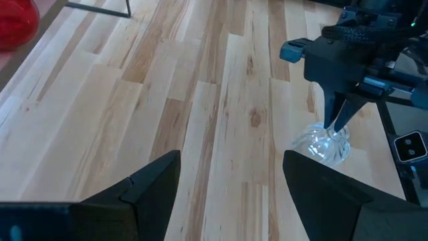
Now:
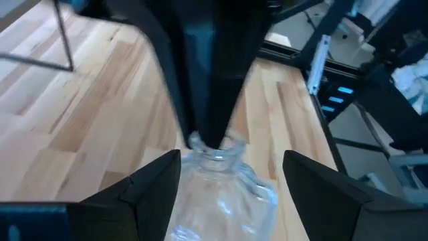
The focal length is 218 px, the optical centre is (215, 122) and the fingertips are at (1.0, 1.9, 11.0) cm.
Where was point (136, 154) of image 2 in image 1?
[190, 86]
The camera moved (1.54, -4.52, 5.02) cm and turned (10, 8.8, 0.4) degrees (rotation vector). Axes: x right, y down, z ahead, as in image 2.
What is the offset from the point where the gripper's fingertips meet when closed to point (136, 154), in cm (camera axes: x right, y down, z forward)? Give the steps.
Same point in image 1: (190, 86)
Lens distortion: small
With the camera's turn undone = (190, 86) rotated by (-10, -8.8, -0.4) degrees = (156, 124)
Shift in y = 124 - 154 = -30 px
Pixels from centre = 124 - 122 = 2 px
Depth = (focal length * move down - pixels from centre * move ahead) / shift = (218 * (-4.52) - 2 * 5.02) / (-30) = (-985.36 - 10.04) / (-30) = -995.4 / (-30) = 33.2 cm
Right of the camera = (x - centre x) * depth / focal length = (136 - 215) * 33.2 / 218 = -12.0 cm
Down from the camera = (y - centre y) * depth / focal length = (154 - 122) * 33.2 / 218 = 4.9 cm
From the fingertips = (right, down, depth) - fingertips = (-12.0, 4.9, 33.2) - (1.0, 1.9, 11.0) = (-13.0, 3.0, 22.2) cm
Between the fingers? no
